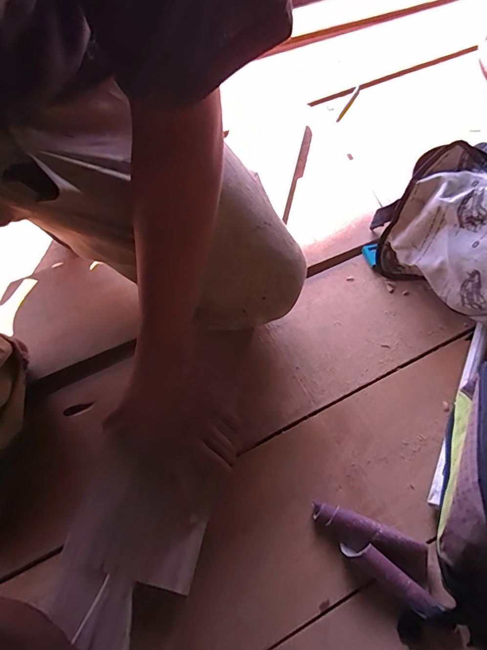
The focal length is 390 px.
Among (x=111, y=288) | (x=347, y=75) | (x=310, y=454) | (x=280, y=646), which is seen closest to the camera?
(x=280, y=646)

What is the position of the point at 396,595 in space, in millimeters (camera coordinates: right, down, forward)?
(163, 289, 417)

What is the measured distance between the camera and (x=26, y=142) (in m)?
0.337

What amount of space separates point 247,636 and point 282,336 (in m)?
0.354

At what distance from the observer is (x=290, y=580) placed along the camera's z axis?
43.5cm

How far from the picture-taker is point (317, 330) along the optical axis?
1.916 ft

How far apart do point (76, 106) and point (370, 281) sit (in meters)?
0.463

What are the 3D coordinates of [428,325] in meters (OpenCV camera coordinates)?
(0.279, 0.001, 0.588)

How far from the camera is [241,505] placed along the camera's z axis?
464mm

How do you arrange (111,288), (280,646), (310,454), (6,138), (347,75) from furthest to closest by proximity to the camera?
1. (347,75)
2. (111,288)
3. (310,454)
4. (280,646)
5. (6,138)

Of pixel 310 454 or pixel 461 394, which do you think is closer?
pixel 461 394

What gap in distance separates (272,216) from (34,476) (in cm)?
42.7

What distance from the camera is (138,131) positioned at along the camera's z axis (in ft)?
1.090

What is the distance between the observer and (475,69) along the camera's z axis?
3.087 ft

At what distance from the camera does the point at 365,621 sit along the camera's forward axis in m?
0.416

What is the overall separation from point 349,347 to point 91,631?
0.446 m

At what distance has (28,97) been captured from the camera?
1.066 feet

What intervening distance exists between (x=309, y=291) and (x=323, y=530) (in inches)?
13.04

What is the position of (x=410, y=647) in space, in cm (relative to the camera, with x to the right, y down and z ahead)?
(17.3, 33.4, 40.4)

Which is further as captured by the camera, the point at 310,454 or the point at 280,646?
the point at 310,454

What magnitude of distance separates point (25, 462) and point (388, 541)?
0.438 m

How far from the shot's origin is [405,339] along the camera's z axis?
576 millimetres
